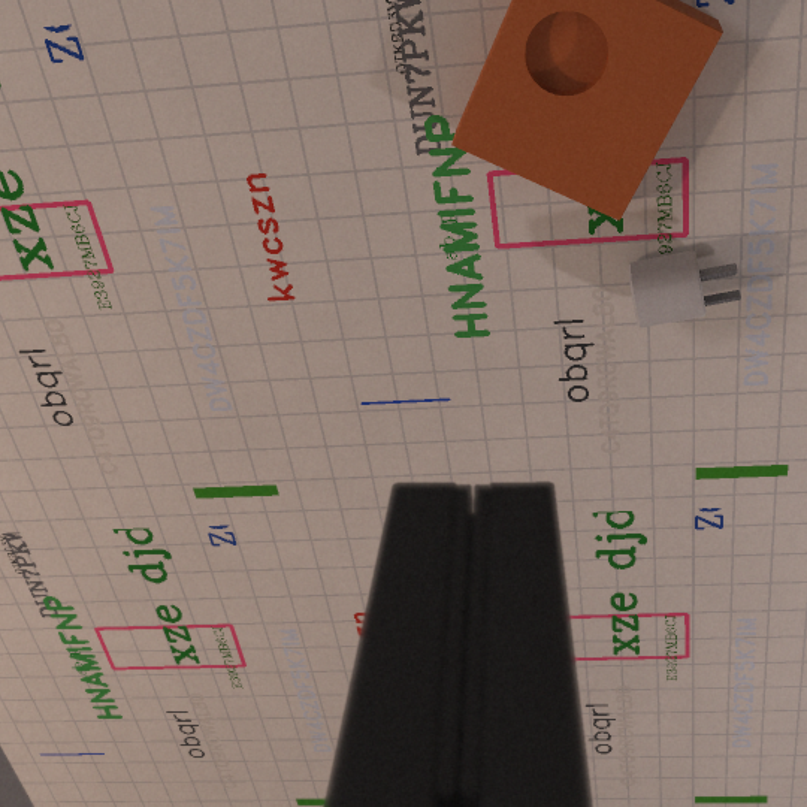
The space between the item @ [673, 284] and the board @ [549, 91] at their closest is 25 millimeters.
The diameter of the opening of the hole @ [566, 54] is 31 millimeters.
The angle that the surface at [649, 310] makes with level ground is 1 degree.
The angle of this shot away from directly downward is 35 degrees.
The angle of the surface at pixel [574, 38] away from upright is 90 degrees.
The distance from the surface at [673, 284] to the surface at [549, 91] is 94 millimeters.
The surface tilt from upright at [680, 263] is 2 degrees.
